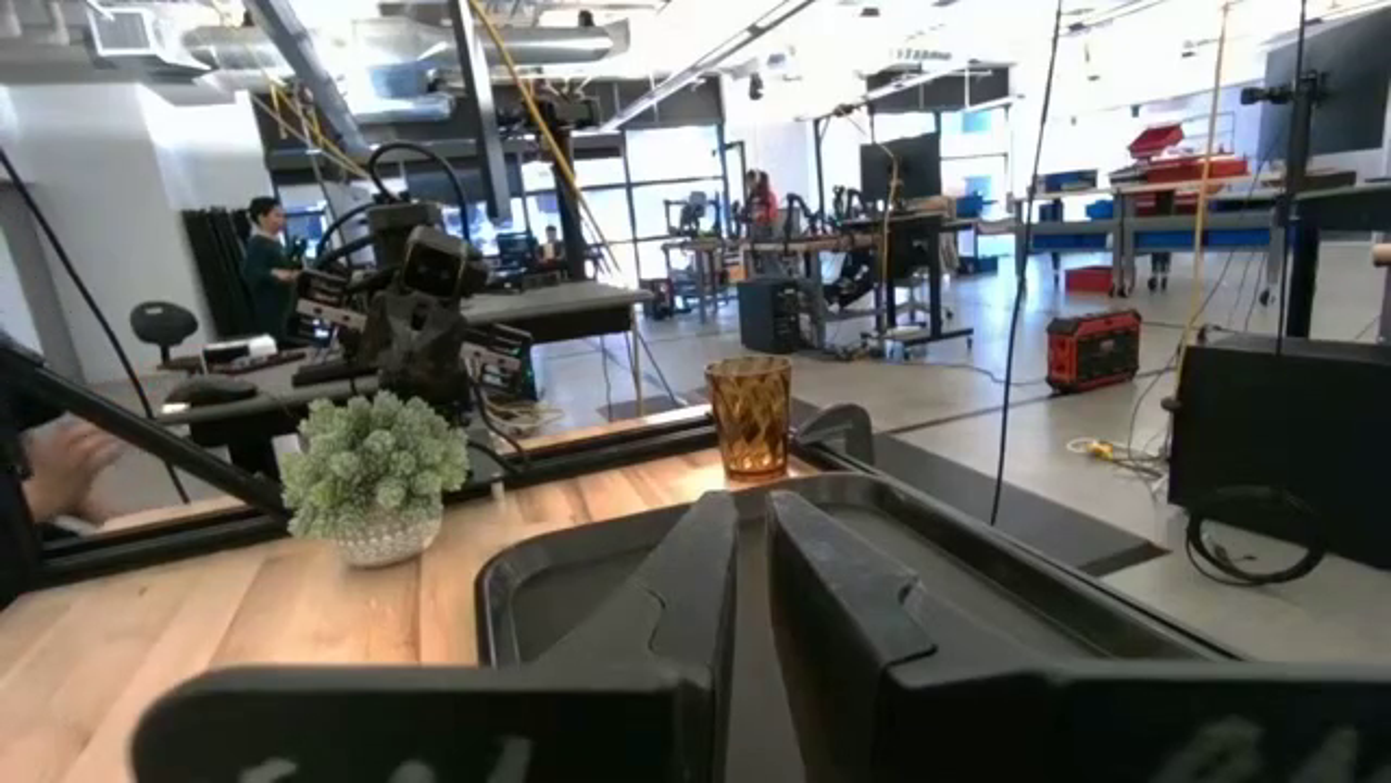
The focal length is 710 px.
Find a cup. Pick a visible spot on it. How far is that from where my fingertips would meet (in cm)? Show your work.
Where the fingertips would meet: pixel (758, 517), depth ≈ 10.9 cm
Cup: pixel (750, 381), depth ≈ 68.9 cm
Forward = object depth − fingertip depth = 68.9 − 10.9 = 58.0 cm
Right of the fingertips ≈ 4.9 cm
Down from the fingertips ≈ -3.4 cm
Straight-line distance = √(forward² + right² + down²) = √(58.0² + 4.9² + (-3.4)²) = 58.3 cm
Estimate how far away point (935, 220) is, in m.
4.434
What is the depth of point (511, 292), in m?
1.410
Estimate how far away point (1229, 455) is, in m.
2.039
